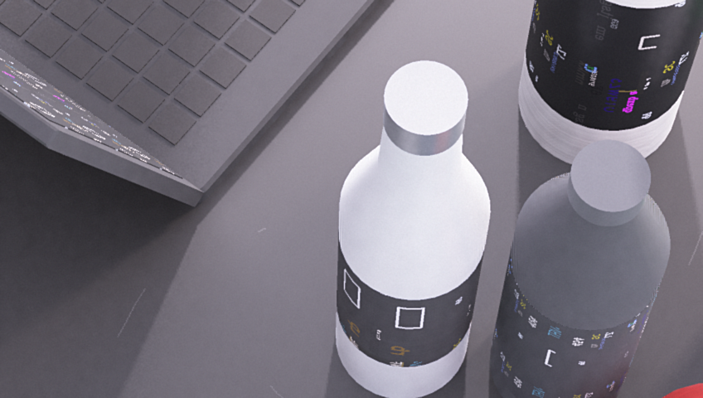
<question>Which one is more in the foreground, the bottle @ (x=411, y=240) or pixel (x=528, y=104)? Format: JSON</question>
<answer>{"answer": "bottle @ (x=411, y=240)"}</answer>
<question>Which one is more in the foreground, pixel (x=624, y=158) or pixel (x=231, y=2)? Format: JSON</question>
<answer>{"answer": "pixel (x=624, y=158)"}</answer>
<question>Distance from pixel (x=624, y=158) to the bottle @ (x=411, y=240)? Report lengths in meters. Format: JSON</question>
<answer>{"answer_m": 0.088}</answer>
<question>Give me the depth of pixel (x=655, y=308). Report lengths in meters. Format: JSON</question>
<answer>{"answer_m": 0.999}</answer>
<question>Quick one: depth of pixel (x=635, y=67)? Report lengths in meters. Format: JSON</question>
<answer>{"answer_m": 0.939}</answer>
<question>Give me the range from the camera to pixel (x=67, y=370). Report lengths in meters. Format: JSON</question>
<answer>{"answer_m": 0.981}</answer>
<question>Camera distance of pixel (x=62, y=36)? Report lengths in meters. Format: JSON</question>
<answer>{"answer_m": 1.040}</answer>
